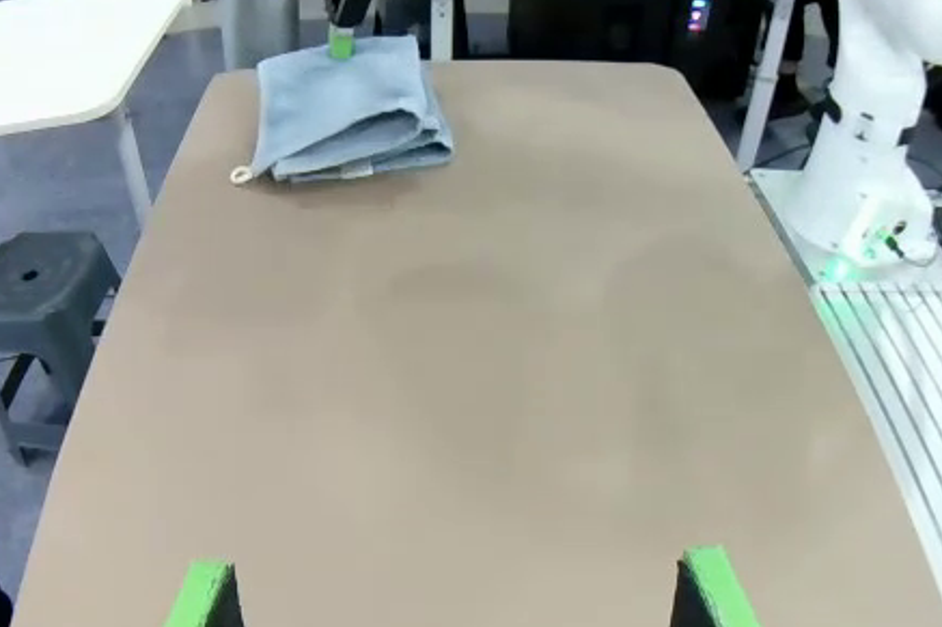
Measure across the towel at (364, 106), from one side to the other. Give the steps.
Physical span ≈ 18.5 cm
Edge pixels: (260, 123), (434, 96)
Apparent span = √((434 - 260)² + (123 - 96)²) = 176 px
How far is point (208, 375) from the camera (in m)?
0.57
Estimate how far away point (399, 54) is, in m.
0.82
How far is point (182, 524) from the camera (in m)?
0.48
